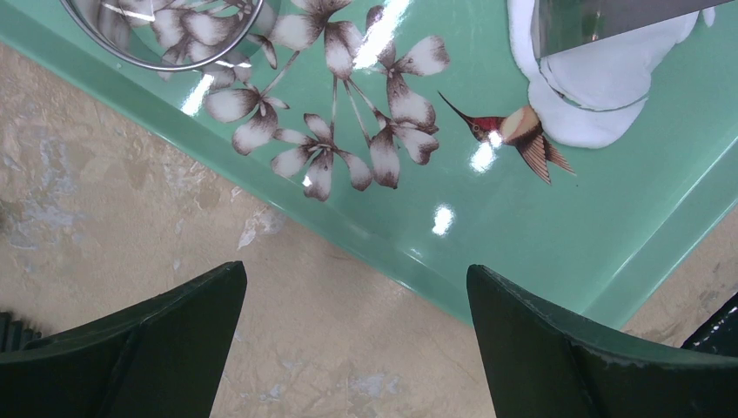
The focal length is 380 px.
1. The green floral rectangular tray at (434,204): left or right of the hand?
Right.
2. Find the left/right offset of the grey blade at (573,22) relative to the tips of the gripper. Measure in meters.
Right: 0.100 m.
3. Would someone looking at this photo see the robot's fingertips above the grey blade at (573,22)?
No.
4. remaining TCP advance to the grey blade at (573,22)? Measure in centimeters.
9.9 cm.
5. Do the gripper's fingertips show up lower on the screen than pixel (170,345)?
No.
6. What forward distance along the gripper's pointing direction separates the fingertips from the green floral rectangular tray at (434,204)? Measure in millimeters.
56 mm.
